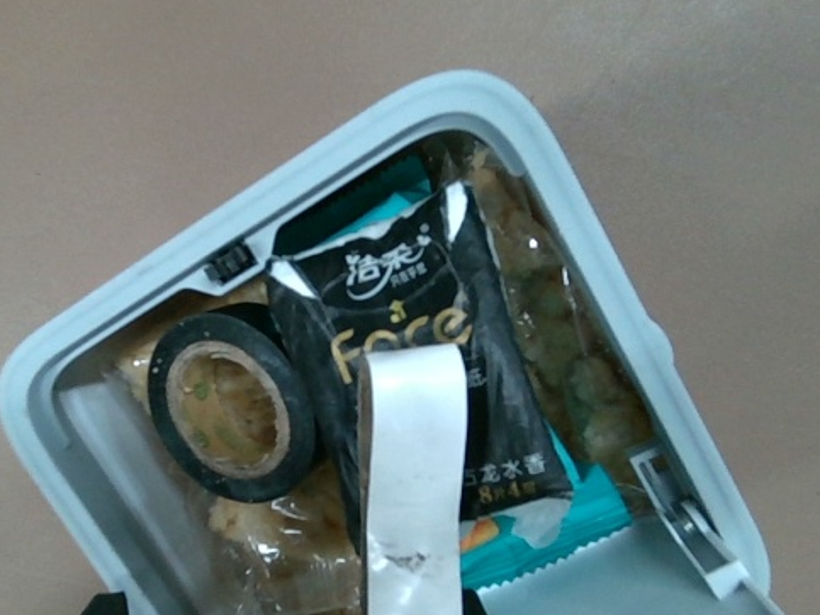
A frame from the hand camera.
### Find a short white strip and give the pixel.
(411, 505)

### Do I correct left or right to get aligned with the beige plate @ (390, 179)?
Not in frame.

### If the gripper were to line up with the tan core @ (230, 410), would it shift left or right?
left

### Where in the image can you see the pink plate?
Can't see any pink plate.

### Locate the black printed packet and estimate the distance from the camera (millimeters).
(411, 327), 144 millimeters

